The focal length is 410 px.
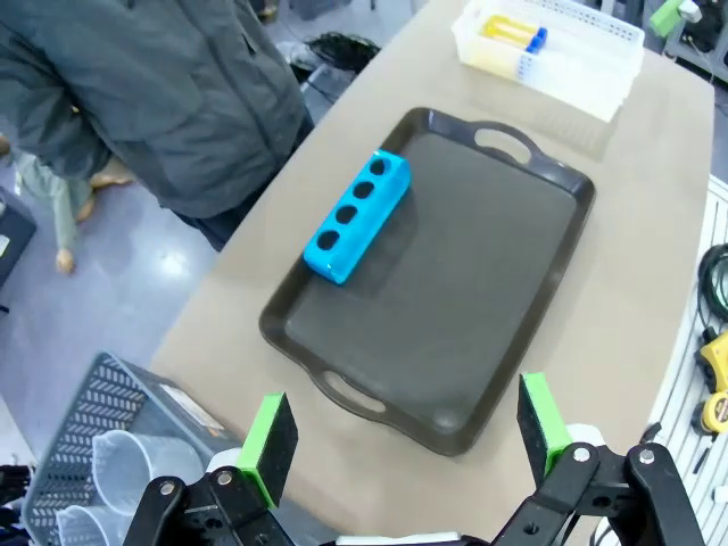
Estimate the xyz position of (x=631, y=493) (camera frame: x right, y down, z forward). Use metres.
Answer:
(0.063, 0.051, 0.075)

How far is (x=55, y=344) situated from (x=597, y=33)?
94.99 inches

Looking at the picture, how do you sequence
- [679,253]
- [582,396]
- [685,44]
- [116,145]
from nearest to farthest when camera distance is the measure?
[582,396] < [679,253] < [116,145] < [685,44]

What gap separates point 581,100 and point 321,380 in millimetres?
550

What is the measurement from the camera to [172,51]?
446 mm

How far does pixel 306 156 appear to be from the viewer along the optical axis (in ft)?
1.967

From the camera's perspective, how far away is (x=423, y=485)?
1.364 ft

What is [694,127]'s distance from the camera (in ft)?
1.656

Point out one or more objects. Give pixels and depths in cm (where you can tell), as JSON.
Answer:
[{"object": "clear beaker", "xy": [124, 478]}, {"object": "small blue four-hole tube rack", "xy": [355, 216], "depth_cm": 47.7}]

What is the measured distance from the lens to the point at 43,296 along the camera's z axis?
5.904 feet

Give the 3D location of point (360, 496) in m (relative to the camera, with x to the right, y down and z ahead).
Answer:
(-0.007, 0.244, 0.423)

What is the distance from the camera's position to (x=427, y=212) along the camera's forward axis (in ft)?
1.723

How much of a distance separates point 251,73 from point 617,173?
0.567 m

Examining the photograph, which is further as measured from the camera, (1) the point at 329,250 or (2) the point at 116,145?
(2) the point at 116,145

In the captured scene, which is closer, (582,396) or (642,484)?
(642,484)

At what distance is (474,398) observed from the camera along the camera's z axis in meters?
0.436

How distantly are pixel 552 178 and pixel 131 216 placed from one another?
196.5 cm

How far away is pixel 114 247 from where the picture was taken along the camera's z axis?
1.793 meters
